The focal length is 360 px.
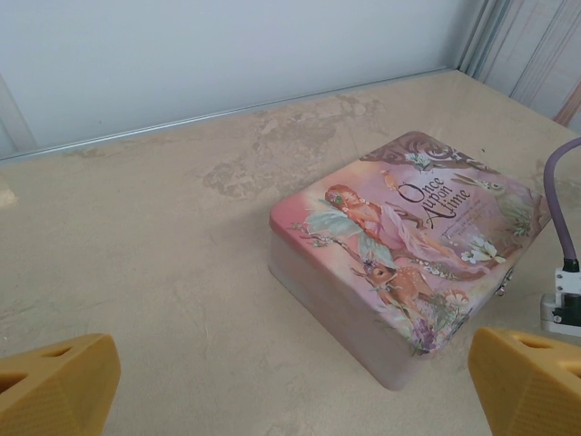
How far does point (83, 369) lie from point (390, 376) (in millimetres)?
262

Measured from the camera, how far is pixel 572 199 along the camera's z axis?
0.51m

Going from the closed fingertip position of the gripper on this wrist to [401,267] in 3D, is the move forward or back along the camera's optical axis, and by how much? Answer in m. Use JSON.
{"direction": "forward", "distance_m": 0.196}

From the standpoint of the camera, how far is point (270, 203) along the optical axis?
455 millimetres

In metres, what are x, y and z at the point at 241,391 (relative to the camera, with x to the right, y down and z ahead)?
(-0.037, 0.146, 0.294)

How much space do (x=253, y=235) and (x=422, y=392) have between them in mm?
231

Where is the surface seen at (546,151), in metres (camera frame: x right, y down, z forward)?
(0.440, -0.109, 0.592)

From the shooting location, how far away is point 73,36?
49.7cm

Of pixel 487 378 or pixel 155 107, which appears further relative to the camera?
pixel 155 107

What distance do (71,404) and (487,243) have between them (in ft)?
1.08

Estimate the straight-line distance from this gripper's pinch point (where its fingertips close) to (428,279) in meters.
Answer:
0.22

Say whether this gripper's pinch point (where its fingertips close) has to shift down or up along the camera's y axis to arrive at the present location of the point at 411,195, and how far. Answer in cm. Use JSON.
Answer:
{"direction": "up", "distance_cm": 5.4}

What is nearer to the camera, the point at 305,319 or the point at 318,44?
the point at 305,319

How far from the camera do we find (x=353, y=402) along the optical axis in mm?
293

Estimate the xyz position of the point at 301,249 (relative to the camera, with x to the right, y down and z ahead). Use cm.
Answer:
(1.3, 2.8, 30.1)

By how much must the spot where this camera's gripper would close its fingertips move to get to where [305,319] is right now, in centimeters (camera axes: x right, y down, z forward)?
(1.7, 6.6, 25.0)

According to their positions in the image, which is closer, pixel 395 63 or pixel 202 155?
pixel 202 155

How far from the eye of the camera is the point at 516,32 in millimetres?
741

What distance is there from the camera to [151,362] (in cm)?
30.4

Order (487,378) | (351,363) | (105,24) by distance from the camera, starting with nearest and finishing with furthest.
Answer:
1. (487,378)
2. (351,363)
3. (105,24)

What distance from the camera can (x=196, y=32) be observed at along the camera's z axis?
574mm

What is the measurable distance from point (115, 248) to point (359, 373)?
0.28 m

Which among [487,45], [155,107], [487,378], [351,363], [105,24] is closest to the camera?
[487,378]

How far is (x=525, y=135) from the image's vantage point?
625 mm

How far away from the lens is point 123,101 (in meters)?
0.59

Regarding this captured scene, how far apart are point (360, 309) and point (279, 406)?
0.11 metres

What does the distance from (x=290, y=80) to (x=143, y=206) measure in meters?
0.43
